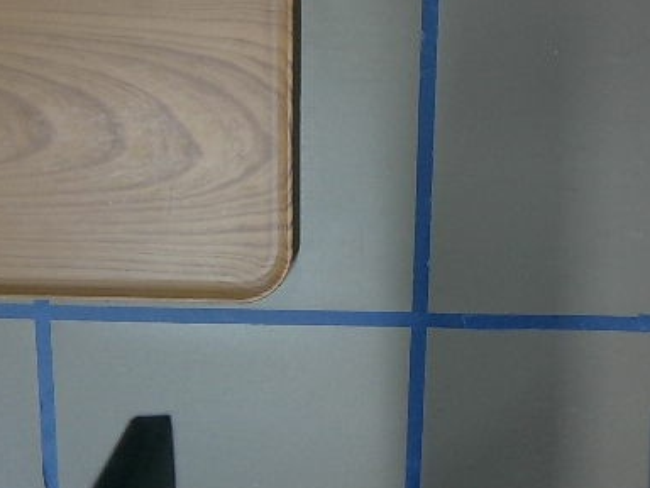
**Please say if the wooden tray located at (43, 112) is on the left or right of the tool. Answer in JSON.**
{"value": "left"}

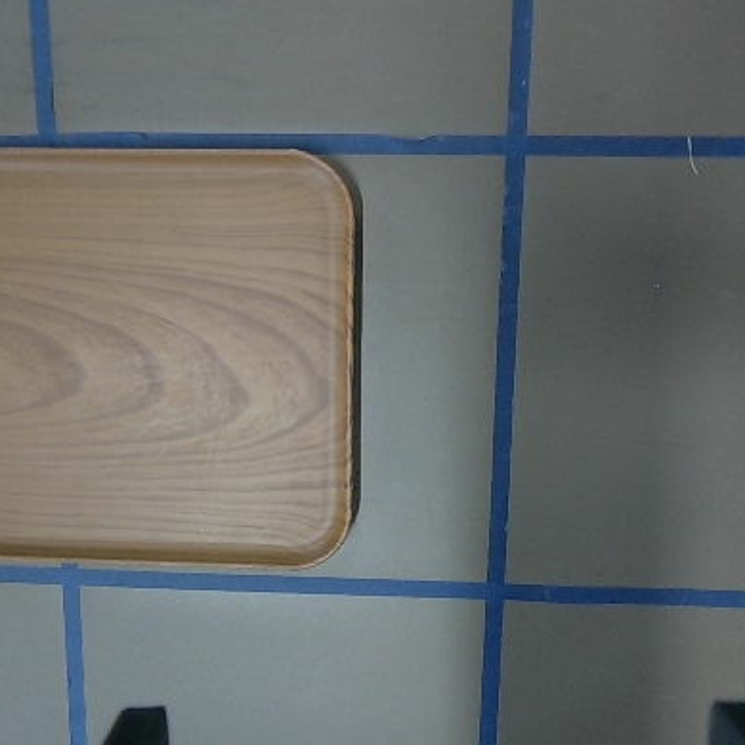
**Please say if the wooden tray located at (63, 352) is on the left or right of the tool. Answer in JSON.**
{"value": "left"}

